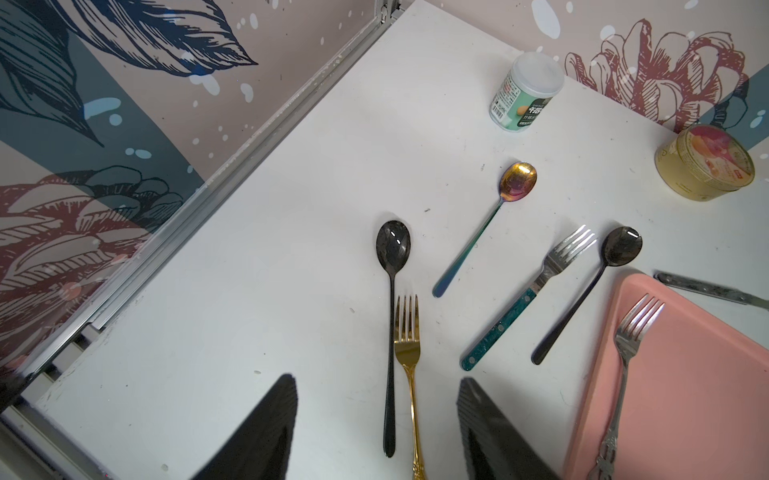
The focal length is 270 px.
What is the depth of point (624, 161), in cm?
40.3
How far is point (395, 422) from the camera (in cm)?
25.3
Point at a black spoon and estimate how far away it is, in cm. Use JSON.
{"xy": [393, 239], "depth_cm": 29.5}
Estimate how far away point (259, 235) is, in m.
0.304
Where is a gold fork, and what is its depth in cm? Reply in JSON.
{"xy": [407, 331], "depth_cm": 28.1}
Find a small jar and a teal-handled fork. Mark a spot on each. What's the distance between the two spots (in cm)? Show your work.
Small jar: at (532, 84), depth ~ 33.9 cm
Teal-handled fork: at (578, 242), depth ~ 34.2 cm
Offset in the image plane ~ 19.6 cm
Depth offset = 34.2 - 33.9 = 0.3 cm
Total distance = sqrt(offset in the image plane**2 + depth offset**2) = sqrt(19.6**2 + 0.3**2) = 19.6 cm
